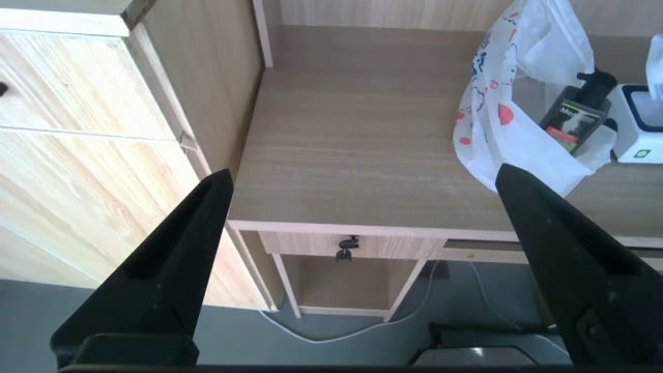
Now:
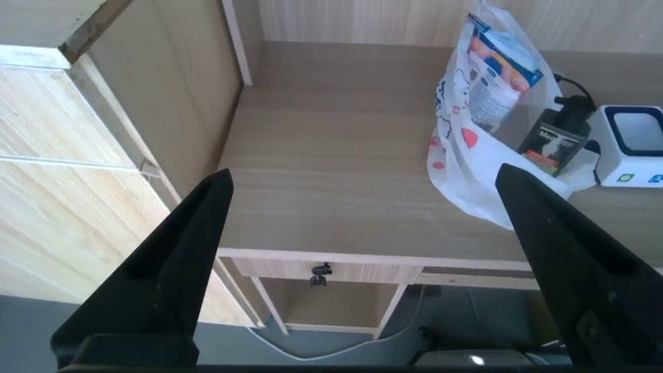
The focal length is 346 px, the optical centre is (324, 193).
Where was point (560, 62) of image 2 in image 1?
hidden
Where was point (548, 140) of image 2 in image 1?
[569, 116]
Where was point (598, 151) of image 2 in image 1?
[615, 129]
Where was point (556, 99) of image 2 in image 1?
[579, 76]
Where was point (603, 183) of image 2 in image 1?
[620, 160]
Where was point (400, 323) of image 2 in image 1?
[410, 307]
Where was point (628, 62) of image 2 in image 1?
[641, 45]
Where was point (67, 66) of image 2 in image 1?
[126, 34]
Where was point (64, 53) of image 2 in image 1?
[125, 20]
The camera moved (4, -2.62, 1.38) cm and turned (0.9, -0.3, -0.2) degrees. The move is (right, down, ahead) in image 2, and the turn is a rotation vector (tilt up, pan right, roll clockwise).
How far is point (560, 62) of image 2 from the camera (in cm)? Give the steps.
Same point in image 1: hidden, so can't triangulate
Depth by eye ≈ 65.7 cm
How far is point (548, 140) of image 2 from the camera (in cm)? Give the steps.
Same point in image 1: (569, 116)
Lens distortion: small
With the camera's turn undone = (569, 116) rotated by (-0.9, 0.3, 0.2) degrees = (571, 122)
Parallax in x = 571 - 548 = 23 px
Pixels from centre = 571 - 324 = 247 px
Depth = (focal length * move right - pixels from centre * move ahead) / parallax = (346 * 4 - 247 * 1.38) / 23 = (1384 - 340.86) / 23 = 1043.14 / 23 = 45.4 cm
